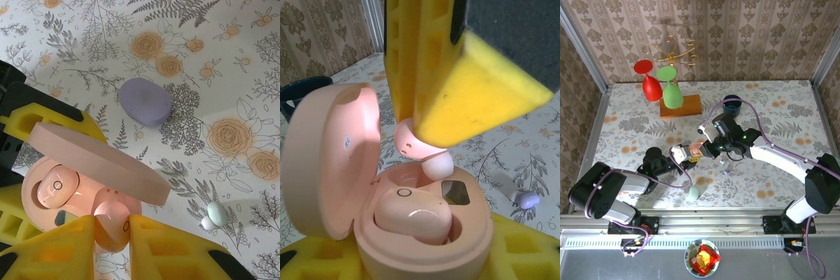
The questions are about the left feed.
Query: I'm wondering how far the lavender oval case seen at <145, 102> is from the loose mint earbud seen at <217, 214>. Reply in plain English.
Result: In the real scene, the loose mint earbud seen at <217, 214> and the lavender oval case seen at <145, 102> are separated by 12.6 cm, point to point.
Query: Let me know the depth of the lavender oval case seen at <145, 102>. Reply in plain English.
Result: The lavender oval case seen at <145, 102> is at a depth of 23.6 cm.
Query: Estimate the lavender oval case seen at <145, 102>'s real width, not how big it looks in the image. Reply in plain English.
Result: The real-world width of the lavender oval case seen at <145, 102> is close to 6.0 cm.
